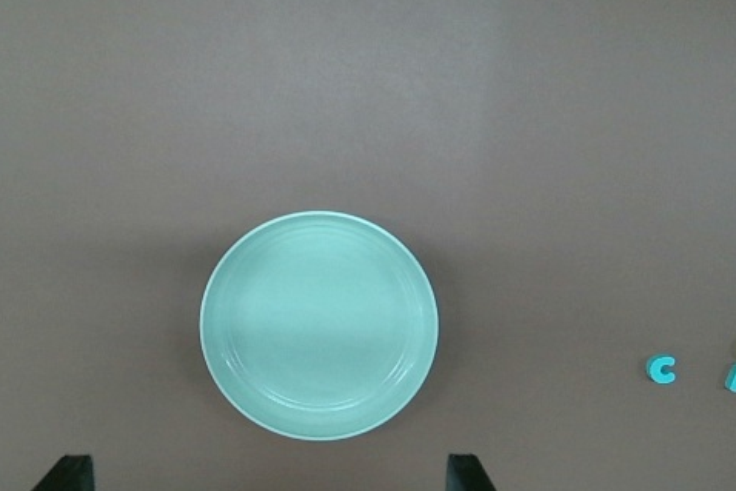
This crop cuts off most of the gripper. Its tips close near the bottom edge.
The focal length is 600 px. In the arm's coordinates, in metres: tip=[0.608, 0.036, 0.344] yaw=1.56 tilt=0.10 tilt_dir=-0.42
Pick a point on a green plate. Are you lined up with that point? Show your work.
Green plate: pixel (321, 316)
Where the gripper would land: (312, 244)
Offset right in the picture ≈ 0.006 m
Offset up in the picture ≈ -0.063 m
Picture right, in the arm's axes = (cos(yaw), sin(yaw)) = (cos(1.56), sin(1.56)) = (0.011, 1.000)
Picture up, in the arm's axes = (-sin(yaw), cos(yaw)) = (-1.000, 0.011)
Move = offset right · picture right + offset up · picture up = 0.006 · (0.011, 1.000) + (-0.063) · (-1.000, 0.011) = (0.063, 0.005) m
New position = tip + move = (0.608, 0.036) + (0.063, 0.005) = (0.671, 0.041) m
Length of the move = √(0.063² + 0.005²) = 0.063 m
Lined up (within 0.02 m)? 0.063 ≥ 0.02, so no
